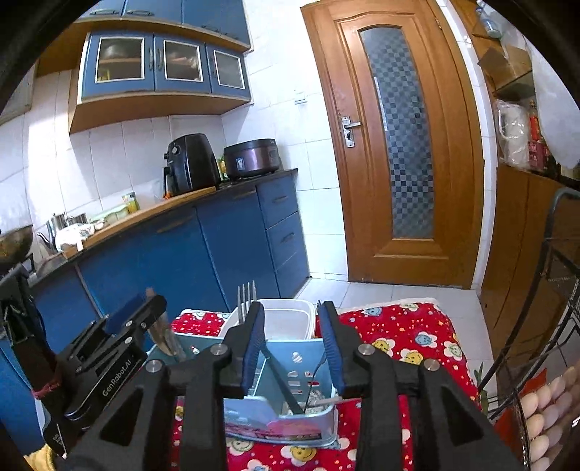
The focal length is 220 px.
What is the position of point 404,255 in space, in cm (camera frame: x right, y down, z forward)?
(68.7, 2.5, 121.9)

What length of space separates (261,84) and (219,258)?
1.156 meters

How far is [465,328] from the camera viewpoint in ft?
2.735

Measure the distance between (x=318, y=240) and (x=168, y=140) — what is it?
116.0cm

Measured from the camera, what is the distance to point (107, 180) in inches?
30.24

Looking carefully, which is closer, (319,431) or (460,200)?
(319,431)

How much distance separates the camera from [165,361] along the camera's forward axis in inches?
7.93

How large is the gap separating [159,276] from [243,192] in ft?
1.726

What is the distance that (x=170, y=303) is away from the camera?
65.6 centimetres

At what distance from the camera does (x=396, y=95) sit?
2.810 ft

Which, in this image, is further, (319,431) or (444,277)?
(444,277)

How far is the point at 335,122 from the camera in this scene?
106.8 centimetres

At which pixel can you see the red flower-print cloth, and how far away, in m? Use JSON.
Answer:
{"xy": [406, 337], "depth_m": 0.303}

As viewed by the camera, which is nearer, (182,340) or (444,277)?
(182,340)

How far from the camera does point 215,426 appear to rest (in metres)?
0.044

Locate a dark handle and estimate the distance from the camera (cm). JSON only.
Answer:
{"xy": [283, 380], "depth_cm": 20.1}

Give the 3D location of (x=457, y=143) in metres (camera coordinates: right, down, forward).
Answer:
(0.872, -0.567, 0.814)

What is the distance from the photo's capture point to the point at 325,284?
1534 mm

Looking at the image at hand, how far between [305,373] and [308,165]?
49.82 inches
